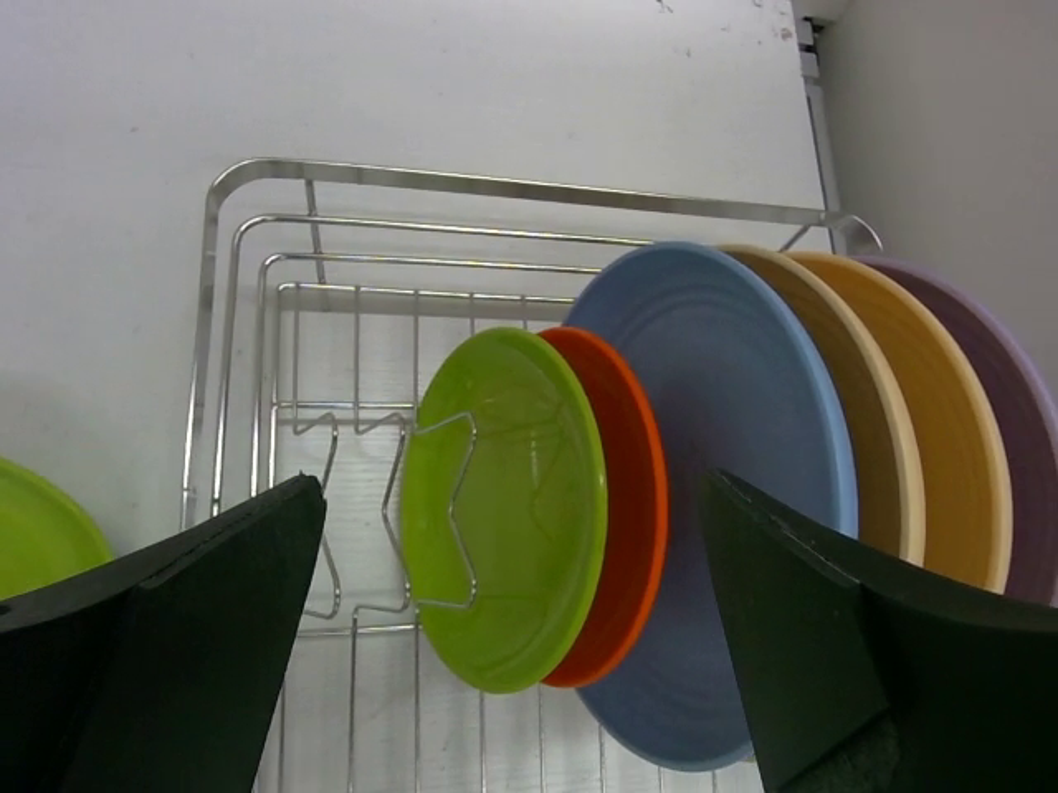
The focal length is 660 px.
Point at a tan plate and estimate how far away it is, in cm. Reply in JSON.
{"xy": [868, 415], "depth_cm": 18.9}
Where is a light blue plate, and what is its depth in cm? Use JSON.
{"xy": [744, 448], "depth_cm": 22.9}
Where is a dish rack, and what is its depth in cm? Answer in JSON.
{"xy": [250, 298], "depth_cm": 34.6}
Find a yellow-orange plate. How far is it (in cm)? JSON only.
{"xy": [951, 436], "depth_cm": 19.6}
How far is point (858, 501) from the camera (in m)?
0.188
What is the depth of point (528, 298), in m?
0.383
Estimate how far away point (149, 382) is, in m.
0.326
